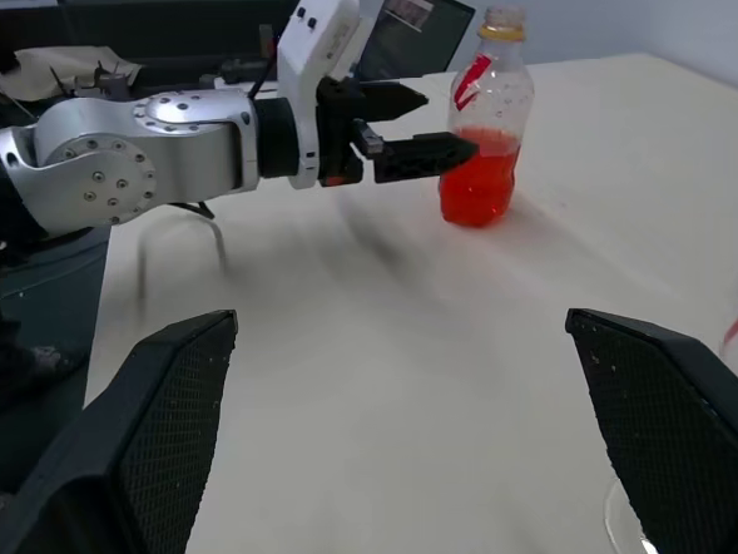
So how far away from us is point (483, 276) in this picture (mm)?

355 millimetres

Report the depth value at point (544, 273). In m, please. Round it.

0.36 metres

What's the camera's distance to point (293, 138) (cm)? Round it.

31 centimetres

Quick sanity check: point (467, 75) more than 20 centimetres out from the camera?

yep

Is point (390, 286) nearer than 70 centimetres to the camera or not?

yep

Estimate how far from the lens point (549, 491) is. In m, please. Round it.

0.23 metres

